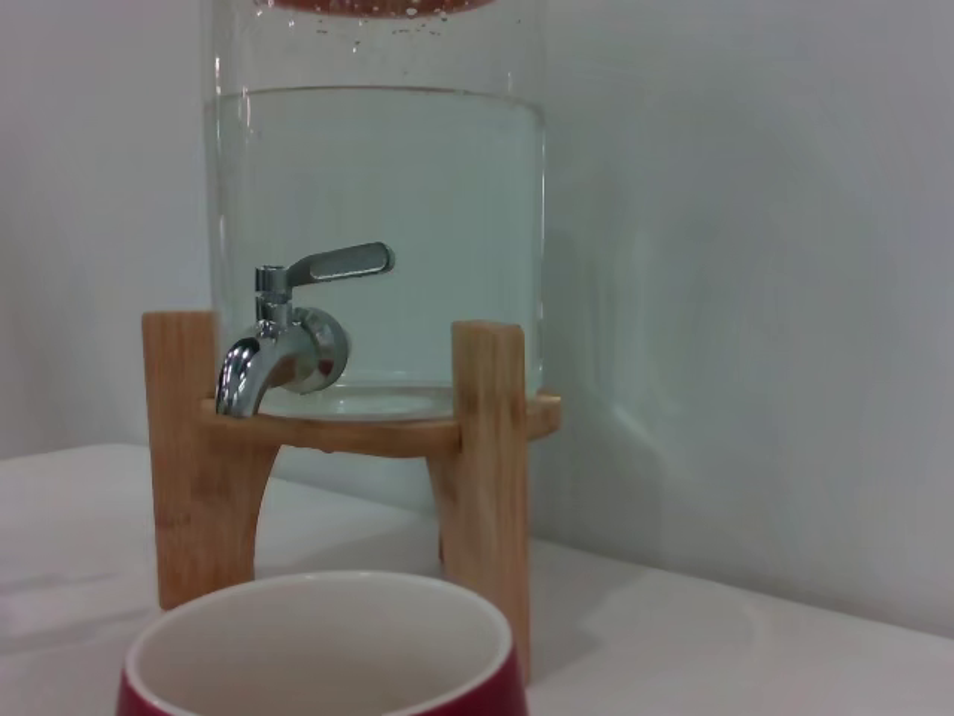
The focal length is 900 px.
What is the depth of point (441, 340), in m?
0.371
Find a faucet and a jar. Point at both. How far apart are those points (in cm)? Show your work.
Faucet: pixel (292, 349), depth ≈ 34.1 cm
Jar: pixel (376, 123), depth ≈ 35.7 cm
Offset in the image plane ≈ 9.4 cm
Depth offset = 35.7 - 34.1 = 1.6 cm
Distance = √(offset in the image plane² + depth offset²) = √(9.4² + 1.6²) = 9.5 cm
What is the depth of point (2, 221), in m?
0.955
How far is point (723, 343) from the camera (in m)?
0.473
